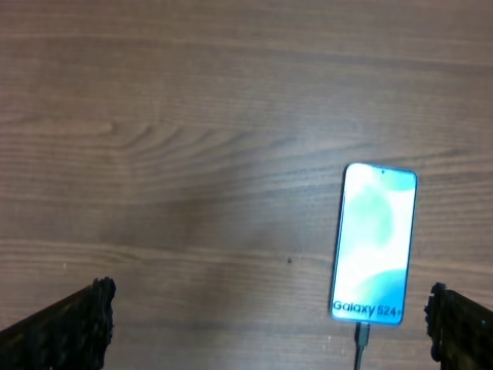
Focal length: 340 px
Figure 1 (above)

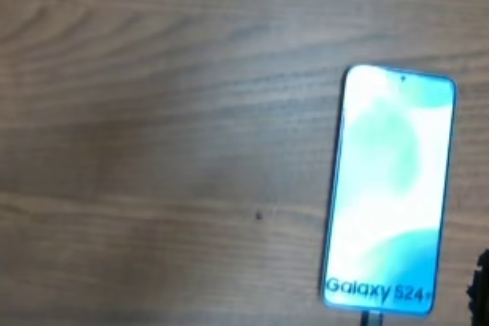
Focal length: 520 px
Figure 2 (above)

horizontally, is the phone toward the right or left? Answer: right
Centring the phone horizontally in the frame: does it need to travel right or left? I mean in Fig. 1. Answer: left
